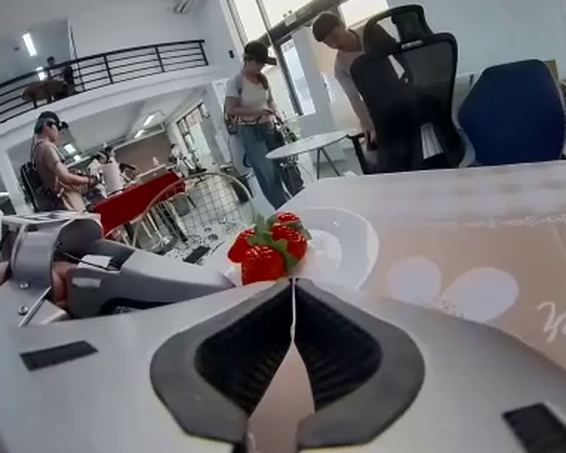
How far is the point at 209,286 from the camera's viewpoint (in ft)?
0.438

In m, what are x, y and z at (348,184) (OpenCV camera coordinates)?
(0.151, -0.093, 0.492)

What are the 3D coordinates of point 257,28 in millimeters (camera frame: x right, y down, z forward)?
(-619, -4169, 3570)

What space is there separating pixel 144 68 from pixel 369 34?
17.365ft

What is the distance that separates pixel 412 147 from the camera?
2.794 ft

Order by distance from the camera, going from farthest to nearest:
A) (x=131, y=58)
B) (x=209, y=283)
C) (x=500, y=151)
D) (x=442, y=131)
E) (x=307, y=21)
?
(x=131, y=58) → (x=307, y=21) → (x=442, y=131) → (x=500, y=151) → (x=209, y=283)

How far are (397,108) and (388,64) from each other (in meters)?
0.196

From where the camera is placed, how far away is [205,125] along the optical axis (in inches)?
195.47

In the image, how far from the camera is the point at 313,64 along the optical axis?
2309 millimetres

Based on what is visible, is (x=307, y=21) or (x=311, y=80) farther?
(x=307, y=21)

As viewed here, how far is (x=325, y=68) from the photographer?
242.5 cm

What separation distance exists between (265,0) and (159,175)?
4435 millimetres

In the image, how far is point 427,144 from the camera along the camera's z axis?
0.809 metres

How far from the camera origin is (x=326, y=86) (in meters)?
2.482

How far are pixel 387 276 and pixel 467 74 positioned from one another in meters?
3.164

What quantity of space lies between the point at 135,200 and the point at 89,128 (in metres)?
4.609

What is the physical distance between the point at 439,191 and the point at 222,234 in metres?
0.758

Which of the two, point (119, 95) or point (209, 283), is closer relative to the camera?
point (209, 283)

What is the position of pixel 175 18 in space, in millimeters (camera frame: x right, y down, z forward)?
(-2752, -4836, 3615)

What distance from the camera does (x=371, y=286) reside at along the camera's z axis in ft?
0.790

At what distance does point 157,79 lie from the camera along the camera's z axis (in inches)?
149.18

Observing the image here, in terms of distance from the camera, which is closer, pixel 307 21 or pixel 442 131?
pixel 442 131

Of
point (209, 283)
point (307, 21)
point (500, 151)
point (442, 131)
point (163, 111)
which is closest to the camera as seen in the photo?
point (209, 283)
